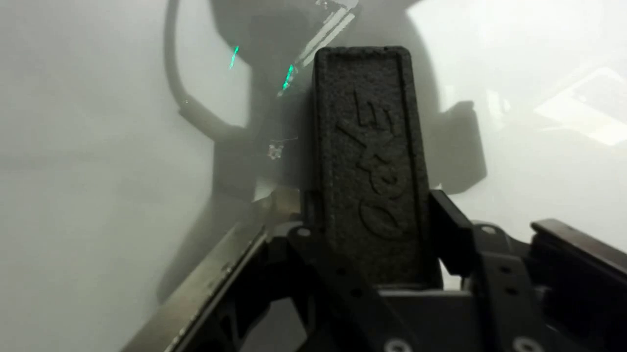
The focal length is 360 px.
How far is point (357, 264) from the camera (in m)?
0.14
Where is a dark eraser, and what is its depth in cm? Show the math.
Position in the image: (371, 172)
Edge pixels: (355, 48), (384, 283)
Apparent size = √((384 - 355)² + (283 - 48)²) = 237 px
Physical size ≈ 10.7 cm
Depth = focal length · physical size / apparent size = 360 · 10.7 / 237 = 16.3 cm
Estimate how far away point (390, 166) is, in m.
0.16
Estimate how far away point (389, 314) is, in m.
0.08
